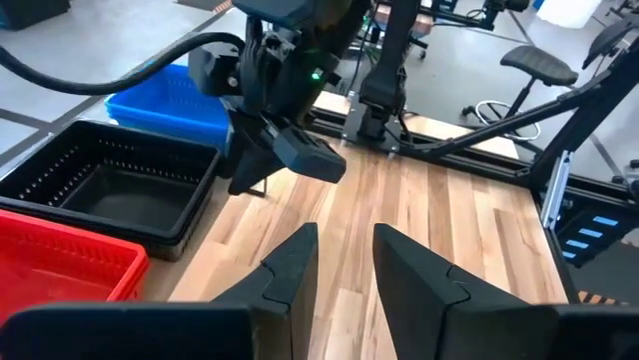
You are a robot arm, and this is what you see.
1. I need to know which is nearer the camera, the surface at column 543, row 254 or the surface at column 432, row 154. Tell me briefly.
the surface at column 543, row 254
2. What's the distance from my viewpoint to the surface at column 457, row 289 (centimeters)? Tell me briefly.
About 6.3cm.
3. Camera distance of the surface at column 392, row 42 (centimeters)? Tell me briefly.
57.9cm from the camera.
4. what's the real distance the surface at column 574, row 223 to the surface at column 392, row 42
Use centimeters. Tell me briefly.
Straight line: 57.1cm.
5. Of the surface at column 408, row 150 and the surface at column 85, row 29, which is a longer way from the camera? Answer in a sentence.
The surface at column 85, row 29 is further.
